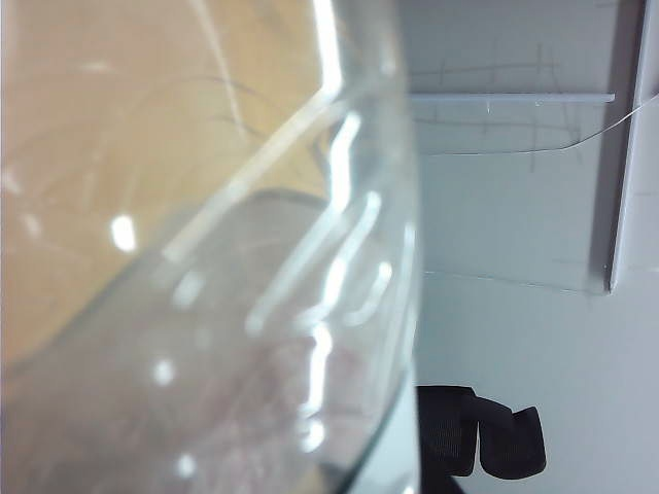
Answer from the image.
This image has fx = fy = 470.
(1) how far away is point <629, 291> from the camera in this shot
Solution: 156.1 centimetres
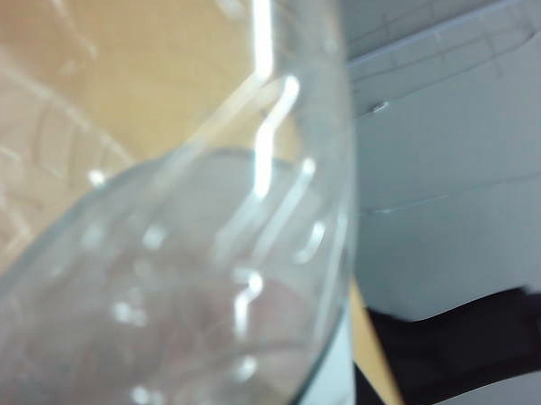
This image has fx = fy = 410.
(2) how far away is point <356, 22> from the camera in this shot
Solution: 158.7 centimetres
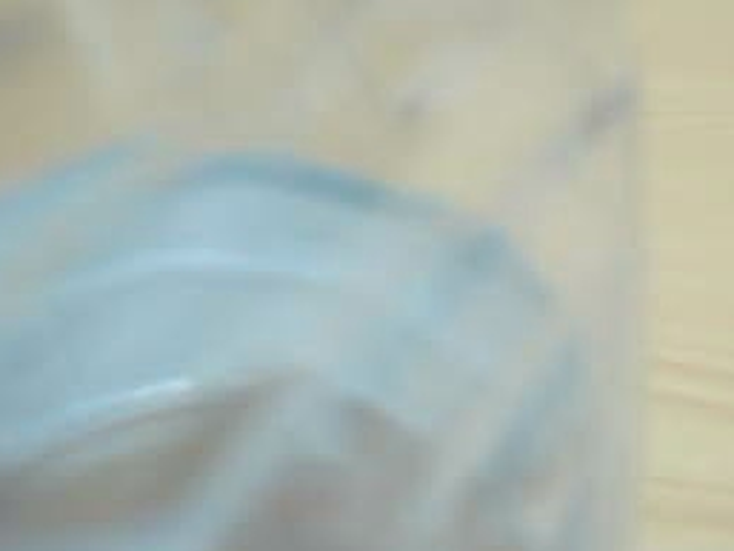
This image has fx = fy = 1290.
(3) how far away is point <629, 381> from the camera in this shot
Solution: 27.8 centimetres
